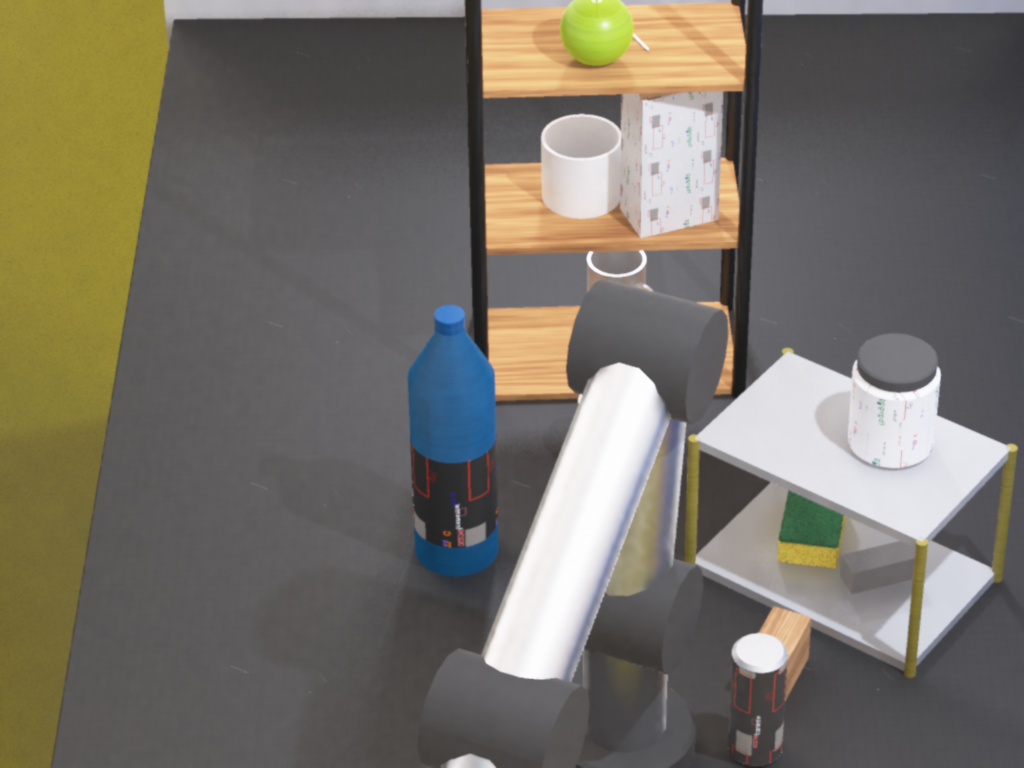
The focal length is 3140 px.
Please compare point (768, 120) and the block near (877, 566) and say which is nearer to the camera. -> block near (877, 566)
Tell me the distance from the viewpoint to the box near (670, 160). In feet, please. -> 10.9
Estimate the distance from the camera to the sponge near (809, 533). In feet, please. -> 10.7
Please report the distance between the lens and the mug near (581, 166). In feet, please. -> 11.0
